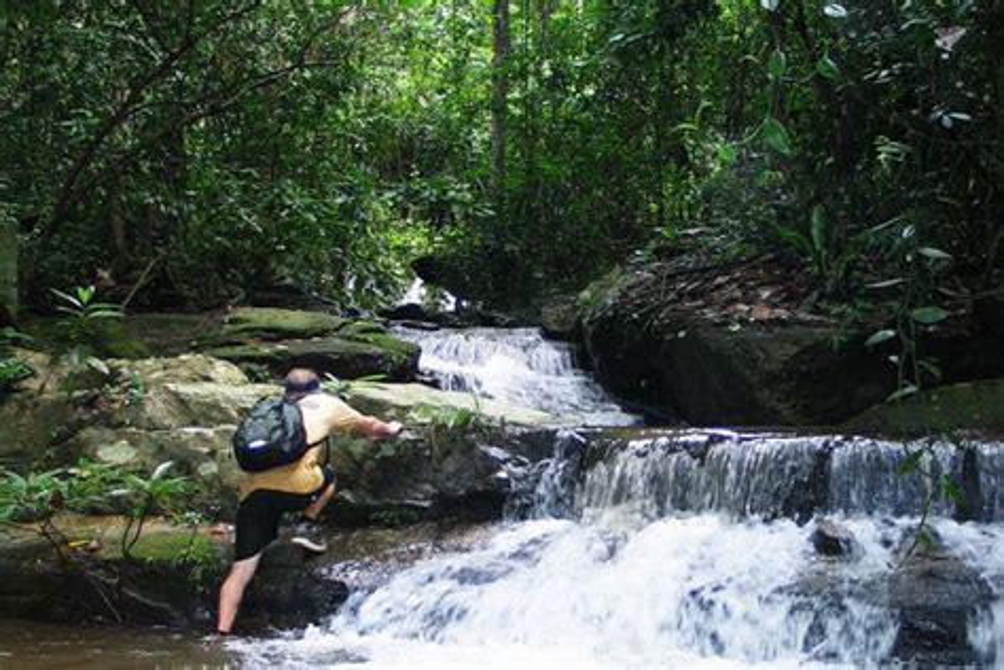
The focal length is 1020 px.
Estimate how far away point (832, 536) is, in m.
6.39
